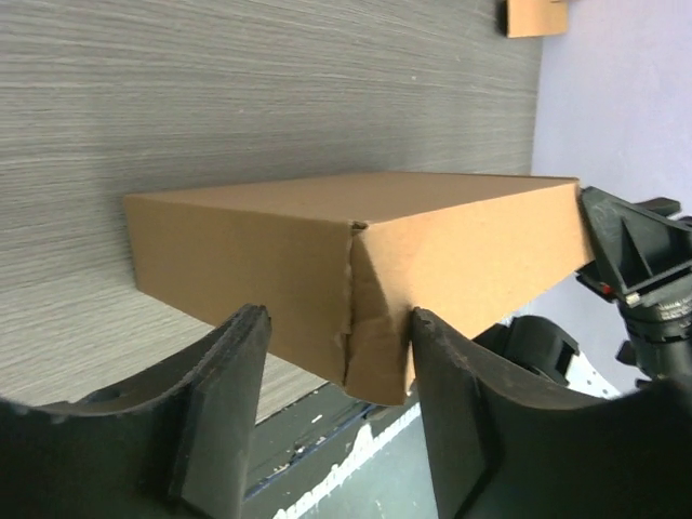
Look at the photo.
**Question:** Is the box at (340, 253) less than 6 cm from where the fingers end? (Y/N)
**Answer:** Y

